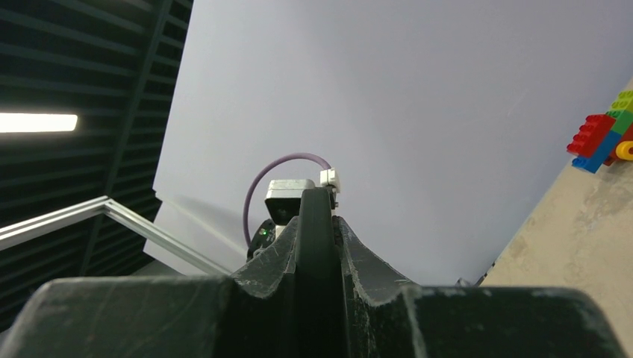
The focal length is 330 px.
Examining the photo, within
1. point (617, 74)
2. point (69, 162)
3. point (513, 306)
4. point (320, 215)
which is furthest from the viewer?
point (69, 162)

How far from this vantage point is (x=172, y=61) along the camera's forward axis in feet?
8.562

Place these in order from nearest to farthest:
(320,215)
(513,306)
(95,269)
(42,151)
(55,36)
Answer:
(513,306), (320,215), (55,36), (42,151), (95,269)

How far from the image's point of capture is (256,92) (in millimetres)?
824

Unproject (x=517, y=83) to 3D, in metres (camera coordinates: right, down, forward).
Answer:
(0.391, -0.200, 0.643)

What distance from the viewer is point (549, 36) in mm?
611

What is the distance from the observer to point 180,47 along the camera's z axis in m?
2.606

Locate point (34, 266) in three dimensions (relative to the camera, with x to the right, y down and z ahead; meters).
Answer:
(-2.236, 0.646, 2.488)

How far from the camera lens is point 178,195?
1.034 m

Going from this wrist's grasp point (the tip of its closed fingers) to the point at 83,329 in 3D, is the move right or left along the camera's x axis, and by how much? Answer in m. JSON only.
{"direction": "left", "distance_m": 0.022}

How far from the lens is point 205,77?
0.862 metres

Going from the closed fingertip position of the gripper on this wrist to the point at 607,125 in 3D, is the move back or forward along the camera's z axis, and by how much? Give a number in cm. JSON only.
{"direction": "forward", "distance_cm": 31.6}

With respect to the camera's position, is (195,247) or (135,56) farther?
(135,56)

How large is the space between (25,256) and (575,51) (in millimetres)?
3322

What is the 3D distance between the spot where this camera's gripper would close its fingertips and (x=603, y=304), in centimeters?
44.3

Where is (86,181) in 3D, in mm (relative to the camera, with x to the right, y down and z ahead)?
(-1851, -15, 2511)

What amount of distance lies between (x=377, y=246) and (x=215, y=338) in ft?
2.665

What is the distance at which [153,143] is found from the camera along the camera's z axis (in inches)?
116.21

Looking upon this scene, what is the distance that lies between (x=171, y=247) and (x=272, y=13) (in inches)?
25.69

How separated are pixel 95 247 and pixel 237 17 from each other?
10.087ft

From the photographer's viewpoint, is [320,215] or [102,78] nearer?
[320,215]

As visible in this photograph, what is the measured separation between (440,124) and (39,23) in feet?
7.193

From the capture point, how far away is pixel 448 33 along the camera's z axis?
2.148 feet

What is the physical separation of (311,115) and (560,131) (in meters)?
0.528

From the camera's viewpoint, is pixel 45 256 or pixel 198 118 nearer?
pixel 198 118

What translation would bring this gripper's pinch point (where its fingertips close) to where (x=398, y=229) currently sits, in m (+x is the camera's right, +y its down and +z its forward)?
(0.188, 0.085, 0.641)

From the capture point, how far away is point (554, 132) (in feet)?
2.111
